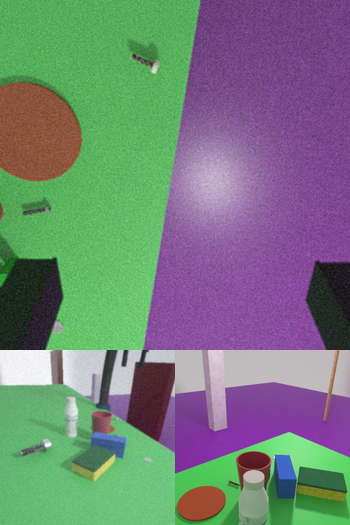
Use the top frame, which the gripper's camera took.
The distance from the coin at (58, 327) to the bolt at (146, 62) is 13.7 inches.
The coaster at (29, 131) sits 13.7 inches from the camera.
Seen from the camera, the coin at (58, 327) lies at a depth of 18.1 inches.
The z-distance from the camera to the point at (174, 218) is 50.9 inches.
